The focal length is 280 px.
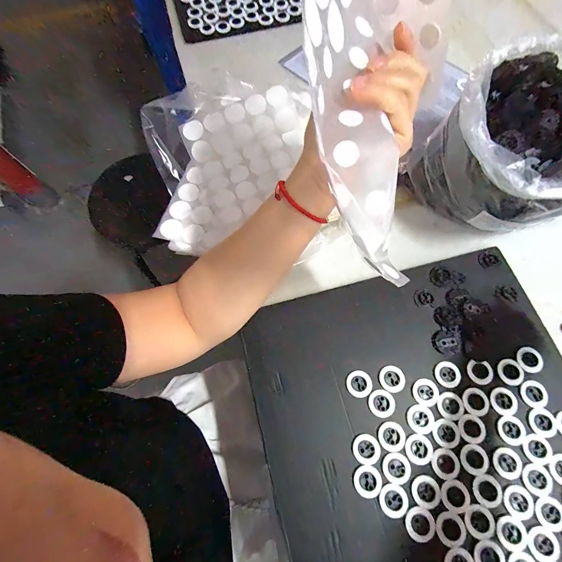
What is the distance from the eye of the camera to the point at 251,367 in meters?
0.349

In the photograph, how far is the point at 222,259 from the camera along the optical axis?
0.311 metres

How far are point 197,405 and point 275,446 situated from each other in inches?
8.68

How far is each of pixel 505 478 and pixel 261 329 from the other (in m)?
0.302

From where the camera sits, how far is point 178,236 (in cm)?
37.2

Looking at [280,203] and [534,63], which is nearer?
[280,203]

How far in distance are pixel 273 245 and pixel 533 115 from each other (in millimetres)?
337

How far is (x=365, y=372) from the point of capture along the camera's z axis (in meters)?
0.323

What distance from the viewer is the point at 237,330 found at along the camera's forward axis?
34.6 cm

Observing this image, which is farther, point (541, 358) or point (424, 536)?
point (541, 358)

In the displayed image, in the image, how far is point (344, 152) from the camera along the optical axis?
0.205 metres

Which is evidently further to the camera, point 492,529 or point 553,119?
point 553,119

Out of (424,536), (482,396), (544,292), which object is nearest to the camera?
(424,536)

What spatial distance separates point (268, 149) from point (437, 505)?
0.472 m

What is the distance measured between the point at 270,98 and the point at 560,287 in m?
0.459

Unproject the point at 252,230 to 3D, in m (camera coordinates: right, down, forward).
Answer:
(-0.031, -0.053, 0.293)

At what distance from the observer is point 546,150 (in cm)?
29.6

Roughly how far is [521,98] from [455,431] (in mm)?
392

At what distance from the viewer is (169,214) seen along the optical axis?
1.264ft

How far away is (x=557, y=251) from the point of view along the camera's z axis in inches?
14.81

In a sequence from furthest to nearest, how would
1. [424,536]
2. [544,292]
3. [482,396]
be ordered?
1. [544,292]
2. [482,396]
3. [424,536]

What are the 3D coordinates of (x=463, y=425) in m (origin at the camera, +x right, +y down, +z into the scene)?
(0.199, 0.158, 0.301)

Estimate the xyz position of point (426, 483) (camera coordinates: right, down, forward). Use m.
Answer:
(0.150, 0.209, 0.284)
